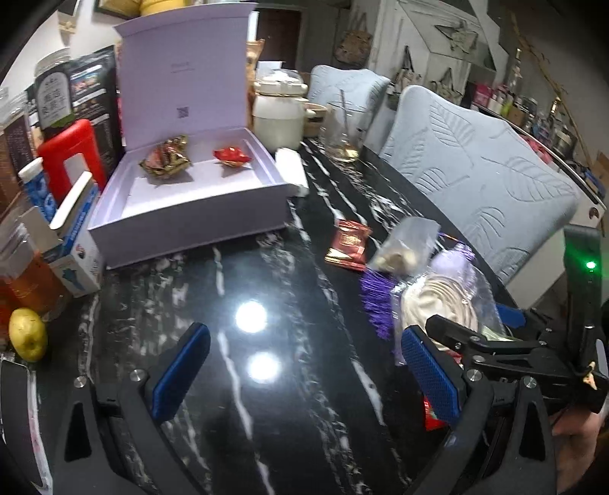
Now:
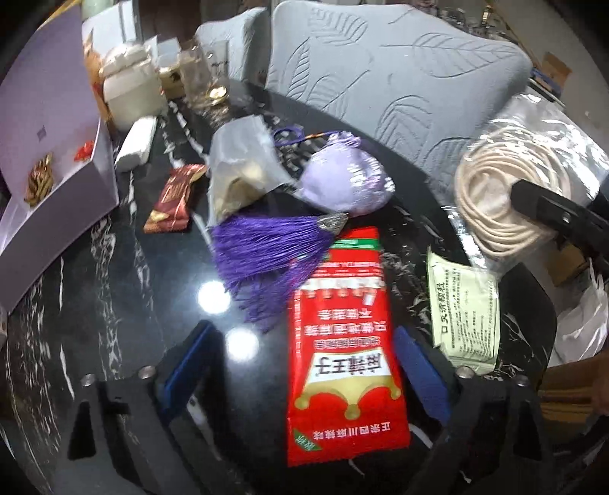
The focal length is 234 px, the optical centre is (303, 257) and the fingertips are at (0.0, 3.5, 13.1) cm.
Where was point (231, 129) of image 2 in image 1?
[413, 226]
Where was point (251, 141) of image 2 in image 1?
[421, 241]
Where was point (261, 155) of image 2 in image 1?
[421, 252]
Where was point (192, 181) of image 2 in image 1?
[364, 238]
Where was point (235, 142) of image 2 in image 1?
[412, 236]
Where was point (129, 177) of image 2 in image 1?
[289, 203]
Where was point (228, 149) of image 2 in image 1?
[407, 238]
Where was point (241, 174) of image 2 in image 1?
[403, 255]
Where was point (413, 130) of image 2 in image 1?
[489, 235]
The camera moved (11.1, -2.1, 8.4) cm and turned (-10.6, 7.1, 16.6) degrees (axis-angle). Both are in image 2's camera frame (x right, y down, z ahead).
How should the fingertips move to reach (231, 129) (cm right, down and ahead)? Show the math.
Same point in image 1: (413, 226)
Lens distortion: too large to triangulate
Estimated depth ~ 15.0 cm
Right of the camera ~ -5.4 cm
Down from the camera ~ -9.6 cm
From the fingertips = (right, down, depth) - fingertips = (-5.4, -9.6, 15.0) - (0.0, 3.5, 13.1) = (-5.4, -13.1, 1.9) cm
Would the fingertips close on that exact spot? no
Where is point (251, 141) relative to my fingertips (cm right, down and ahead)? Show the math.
Same point in image 1: (421, 241)
Lens distortion: too large to triangulate
Estimated depth ~ 14.9 cm
Right of the camera ~ -3.7 cm
Down from the camera ~ -8.3 cm
From the fingertips = (right, down, depth) - fingertips = (-3.7, -8.3, 14.9) - (0.0, 3.5, 13.1) = (-3.7, -11.8, 1.8) cm
Would the fingertips close on that exact spot? no
